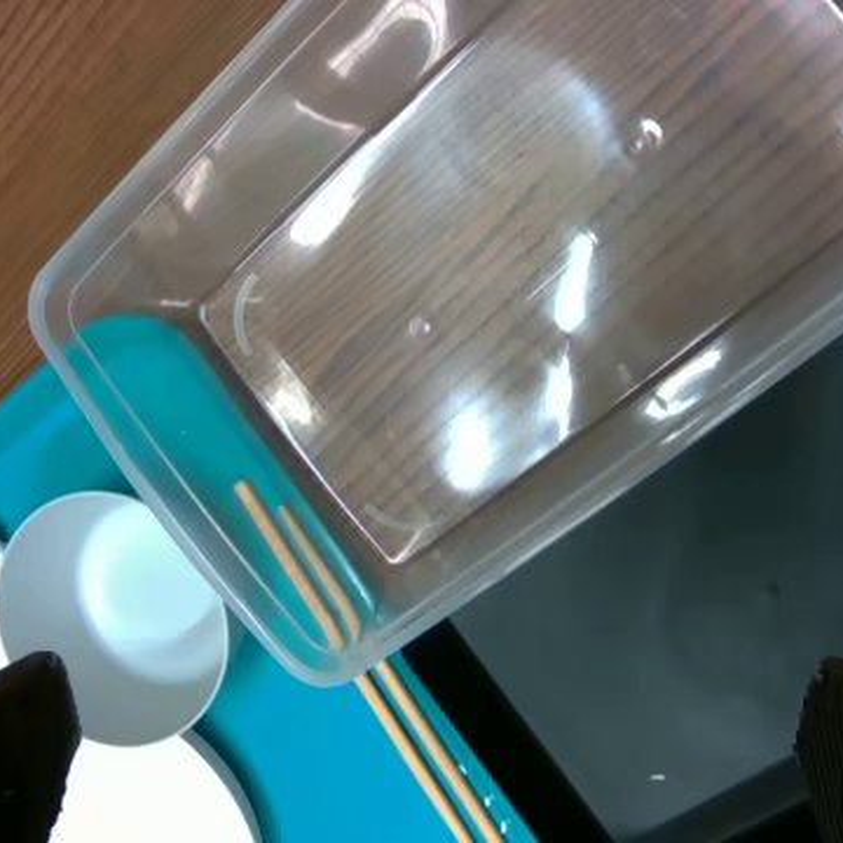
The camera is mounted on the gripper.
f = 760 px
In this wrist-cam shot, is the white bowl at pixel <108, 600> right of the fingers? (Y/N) N
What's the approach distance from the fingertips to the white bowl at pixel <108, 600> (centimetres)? About 23.4 centimetres along the axis.
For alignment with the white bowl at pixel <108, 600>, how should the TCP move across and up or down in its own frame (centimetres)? Move 16.4 centimetres to the left and 16.9 centimetres down.
